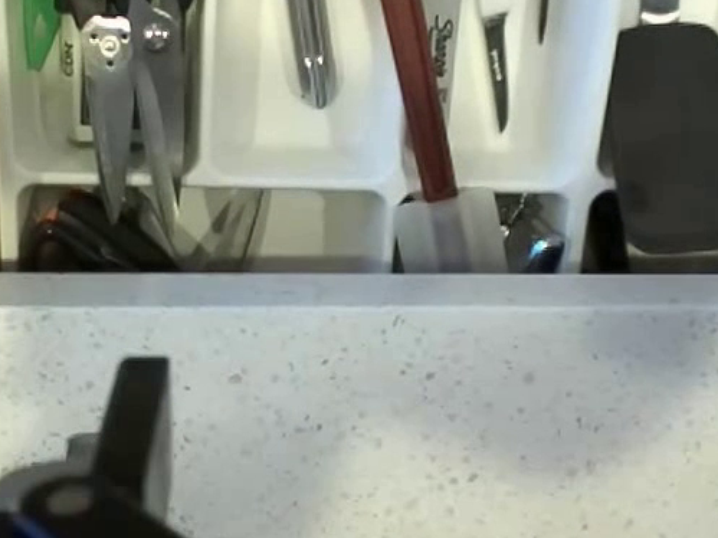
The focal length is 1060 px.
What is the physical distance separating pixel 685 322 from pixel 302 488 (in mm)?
169

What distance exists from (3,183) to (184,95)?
94 millimetres

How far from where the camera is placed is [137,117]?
1.601 ft

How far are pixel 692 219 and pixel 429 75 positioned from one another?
0.492ft

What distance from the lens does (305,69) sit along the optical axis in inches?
20.95

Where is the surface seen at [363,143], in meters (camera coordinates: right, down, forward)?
(0.001, -0.064, 0.543)

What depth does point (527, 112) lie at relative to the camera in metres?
0.568

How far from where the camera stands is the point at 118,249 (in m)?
0.501

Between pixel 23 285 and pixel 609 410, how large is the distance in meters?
0.245

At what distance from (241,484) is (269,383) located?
0.048m

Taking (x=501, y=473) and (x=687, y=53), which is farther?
(x=687, y=53)

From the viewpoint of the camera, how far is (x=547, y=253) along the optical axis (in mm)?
540

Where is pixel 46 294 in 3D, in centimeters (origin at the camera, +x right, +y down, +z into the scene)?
(-12.1, 1.0, 39.9)

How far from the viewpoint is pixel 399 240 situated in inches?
20.47

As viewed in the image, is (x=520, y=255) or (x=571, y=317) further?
(x=520, y=255)

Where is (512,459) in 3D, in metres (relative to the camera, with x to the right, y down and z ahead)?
(0.063, 0.080, 0.450)

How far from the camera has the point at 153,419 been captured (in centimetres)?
13.3

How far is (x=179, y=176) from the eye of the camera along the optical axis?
1.642ft

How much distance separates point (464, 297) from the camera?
0.428 m

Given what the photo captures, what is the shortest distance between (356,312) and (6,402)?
14.1 cm

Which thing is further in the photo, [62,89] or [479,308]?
[62,89]
